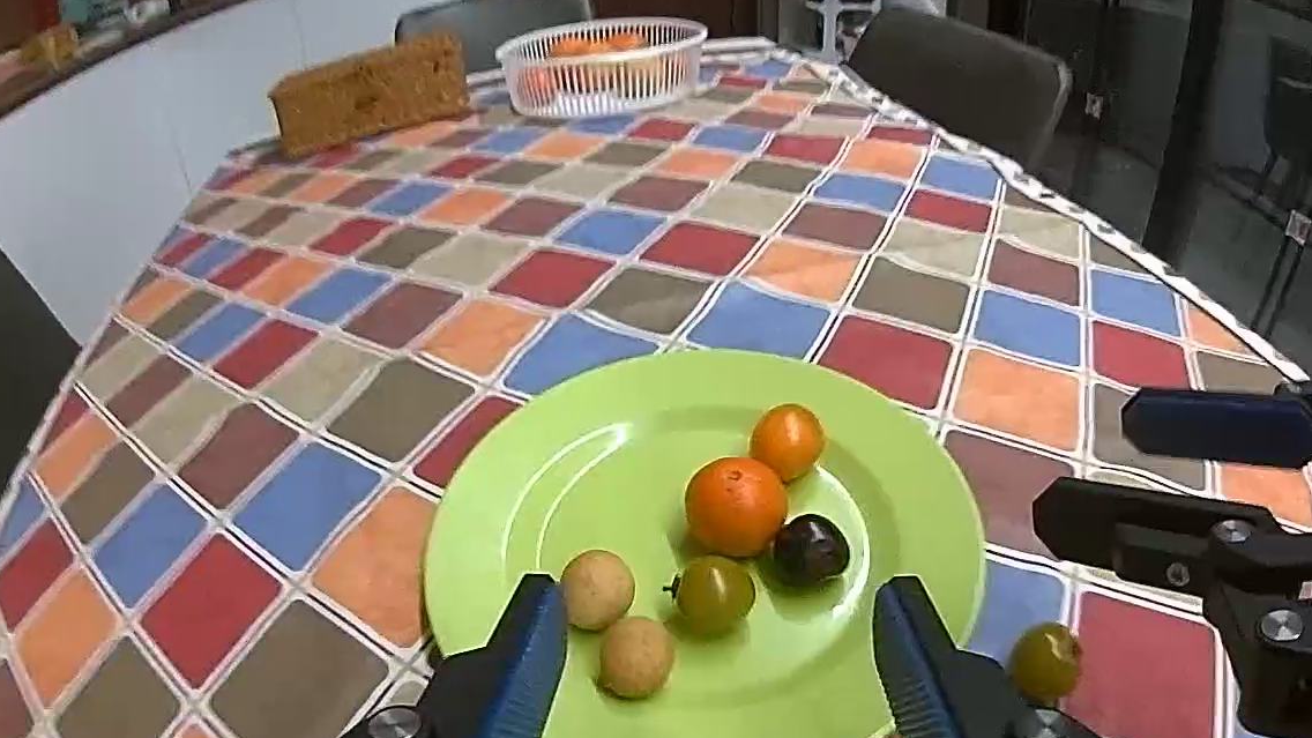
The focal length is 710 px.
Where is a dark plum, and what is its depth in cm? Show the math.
Position in the image: (810, 551)
Opposite edges: (770, 552), (850, 552)
Apparent span = 850 − 770 = 80 px
Physical span ≈ 3.0 cm
Distance = focal length × physical span / apparent span = 710 × 3.0 / 80 = 26.6 cm
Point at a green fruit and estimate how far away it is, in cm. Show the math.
Position in the image: (714, 594)
Opposite edges: (715, 557), (715, 638)
Apparent span = 638 − 557 = 81 px
Physical span ≈ 2.8 cm
Distance = focal length × physical span / apparent span = 710 × 2.8 / 81 = 24.5 cm
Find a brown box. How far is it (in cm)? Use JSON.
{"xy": [371, 89], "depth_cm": 73.3}
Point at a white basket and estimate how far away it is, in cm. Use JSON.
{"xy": [602, 60], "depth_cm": 68.0}
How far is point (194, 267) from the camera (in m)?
0.531
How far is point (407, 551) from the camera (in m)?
0.285
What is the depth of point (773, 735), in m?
0.208
